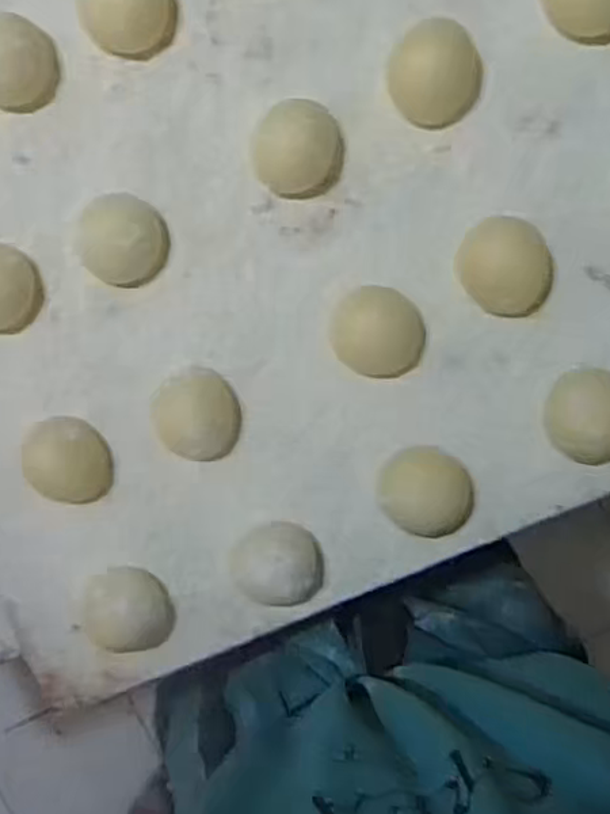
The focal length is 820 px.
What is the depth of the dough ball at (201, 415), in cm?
48.9
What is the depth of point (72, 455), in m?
0.483
